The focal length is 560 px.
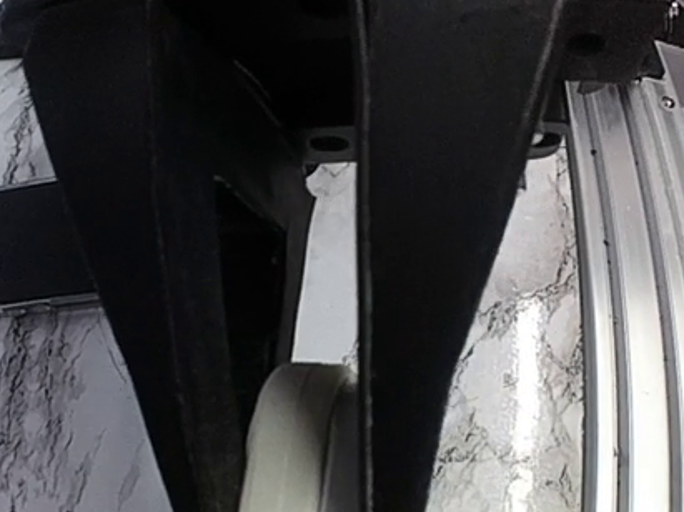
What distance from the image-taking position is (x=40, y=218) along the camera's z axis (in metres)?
0.26

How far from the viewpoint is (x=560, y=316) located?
9.73 inches

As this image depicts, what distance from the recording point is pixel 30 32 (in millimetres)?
63

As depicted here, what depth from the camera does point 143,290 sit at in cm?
6.1

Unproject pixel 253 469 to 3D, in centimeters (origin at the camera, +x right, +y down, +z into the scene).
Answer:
(-1.2, 2.9, 7.2)

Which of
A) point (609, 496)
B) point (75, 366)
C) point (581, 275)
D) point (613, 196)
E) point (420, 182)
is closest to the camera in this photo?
point (420, 182)

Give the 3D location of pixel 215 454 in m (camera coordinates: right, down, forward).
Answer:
(-0.016, 0.025, 0.068)

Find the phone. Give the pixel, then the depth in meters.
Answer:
[9,256], 0.247 meters

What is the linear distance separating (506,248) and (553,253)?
0.080ft

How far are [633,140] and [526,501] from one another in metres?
0.23

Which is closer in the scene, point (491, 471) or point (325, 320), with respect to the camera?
point (491, 471)

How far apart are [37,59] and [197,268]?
0.109ft

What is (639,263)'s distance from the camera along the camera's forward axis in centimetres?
26.5

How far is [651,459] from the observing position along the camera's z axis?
8.44 inches

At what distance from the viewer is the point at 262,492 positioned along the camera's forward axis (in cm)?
7.0

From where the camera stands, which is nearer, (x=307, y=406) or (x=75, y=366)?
(x=307, y=406)

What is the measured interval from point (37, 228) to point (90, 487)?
0.13 meters

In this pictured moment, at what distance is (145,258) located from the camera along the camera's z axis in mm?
61
